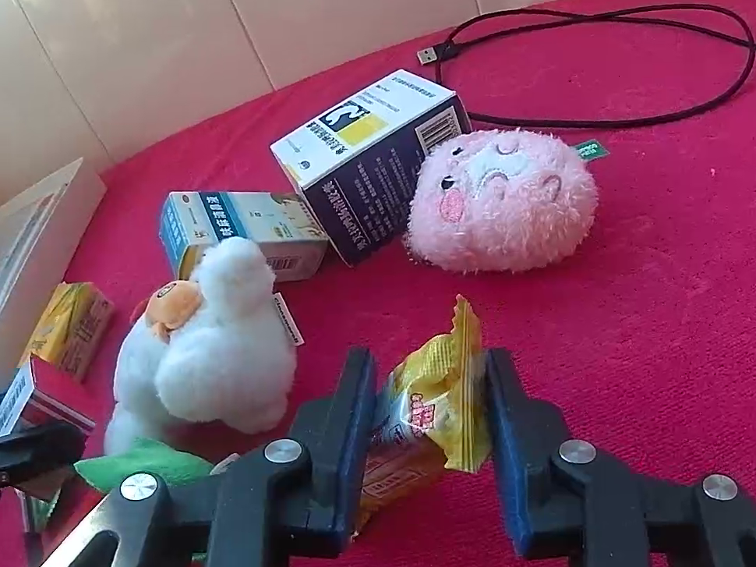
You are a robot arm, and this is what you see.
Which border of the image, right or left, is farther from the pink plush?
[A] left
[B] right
A
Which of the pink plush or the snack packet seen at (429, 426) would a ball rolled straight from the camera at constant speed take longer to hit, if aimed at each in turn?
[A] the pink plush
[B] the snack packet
A
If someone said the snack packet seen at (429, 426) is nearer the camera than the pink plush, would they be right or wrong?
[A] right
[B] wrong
A
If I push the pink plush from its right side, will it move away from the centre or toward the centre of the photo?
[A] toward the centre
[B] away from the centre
A
